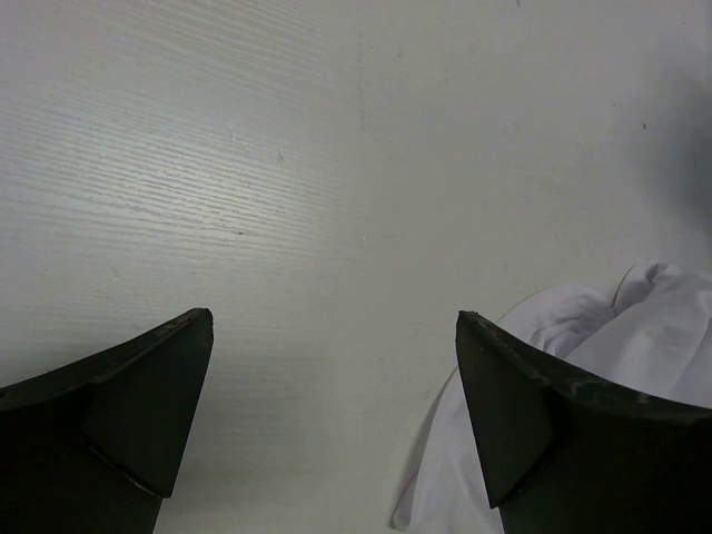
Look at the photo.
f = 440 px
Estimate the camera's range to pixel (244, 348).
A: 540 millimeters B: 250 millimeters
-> B
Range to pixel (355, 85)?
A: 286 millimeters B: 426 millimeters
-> A
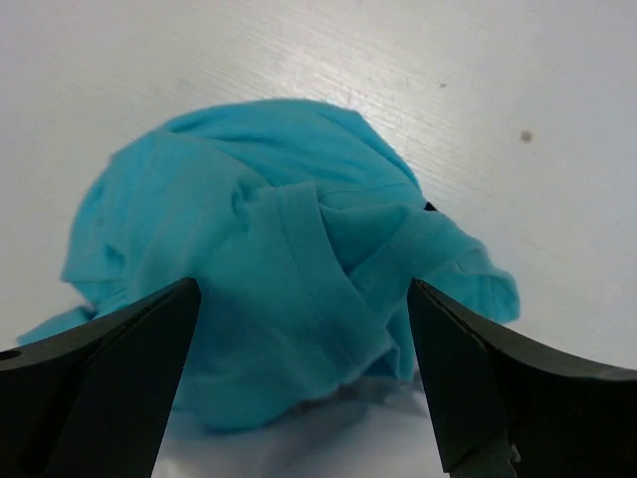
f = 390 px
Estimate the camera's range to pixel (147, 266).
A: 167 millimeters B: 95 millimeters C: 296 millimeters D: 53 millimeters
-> A
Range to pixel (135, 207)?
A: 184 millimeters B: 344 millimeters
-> A
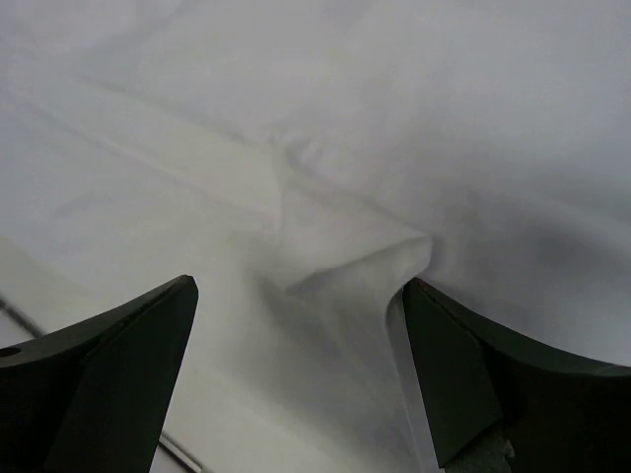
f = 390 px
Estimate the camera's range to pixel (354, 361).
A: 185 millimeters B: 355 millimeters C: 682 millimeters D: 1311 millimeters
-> A
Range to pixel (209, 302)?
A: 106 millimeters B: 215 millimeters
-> B
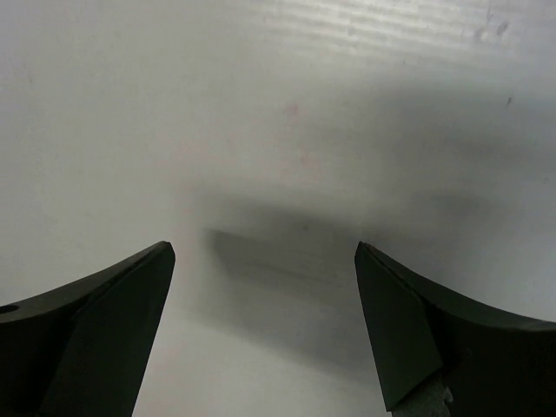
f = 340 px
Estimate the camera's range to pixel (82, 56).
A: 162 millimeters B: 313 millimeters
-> A
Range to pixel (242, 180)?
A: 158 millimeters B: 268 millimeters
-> A
